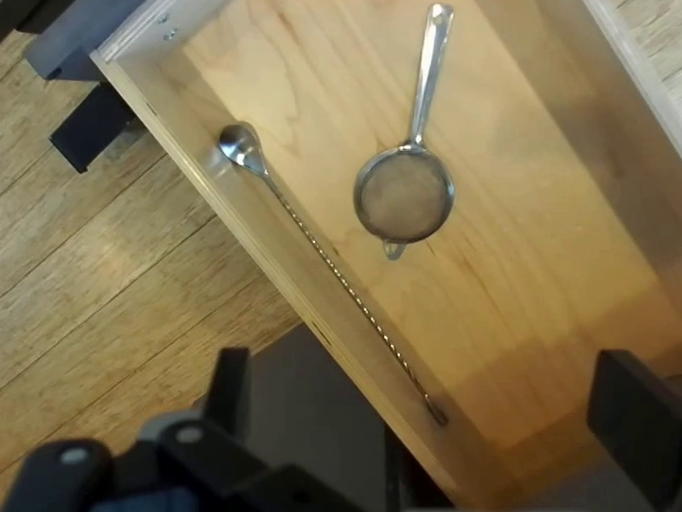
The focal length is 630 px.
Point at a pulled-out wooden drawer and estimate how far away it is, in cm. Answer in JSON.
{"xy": [594, 255], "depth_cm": 49.8}
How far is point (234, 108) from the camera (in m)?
0.493
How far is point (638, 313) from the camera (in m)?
0.509
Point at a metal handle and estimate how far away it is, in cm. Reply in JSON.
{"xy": [440, 16], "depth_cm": 45.5}
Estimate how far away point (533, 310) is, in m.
0.518
